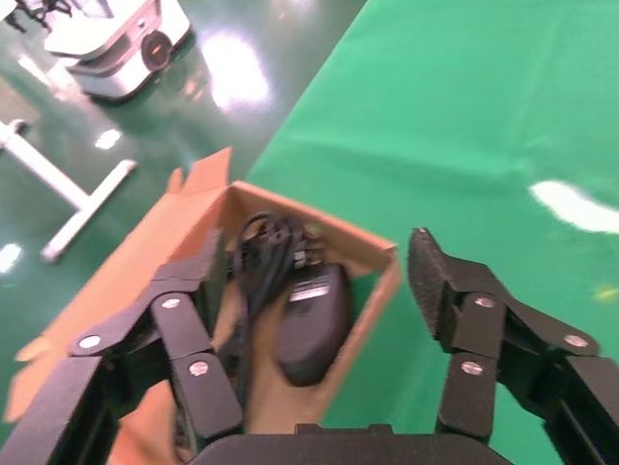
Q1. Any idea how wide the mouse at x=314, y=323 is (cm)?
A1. 5.3 centimetres

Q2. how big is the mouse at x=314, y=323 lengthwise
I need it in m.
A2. 0.101 metres

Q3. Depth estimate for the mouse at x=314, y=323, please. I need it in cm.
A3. 33.3 centimetres

